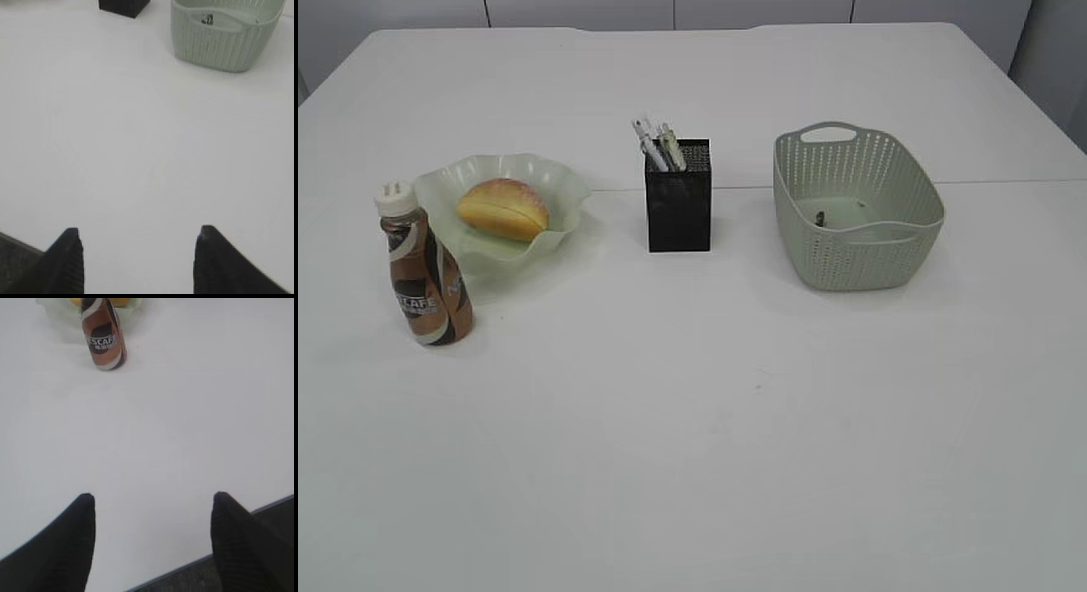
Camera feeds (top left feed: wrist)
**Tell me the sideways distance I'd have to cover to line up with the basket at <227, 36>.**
5.1 inches to the right

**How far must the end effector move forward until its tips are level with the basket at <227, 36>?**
16.0 inches

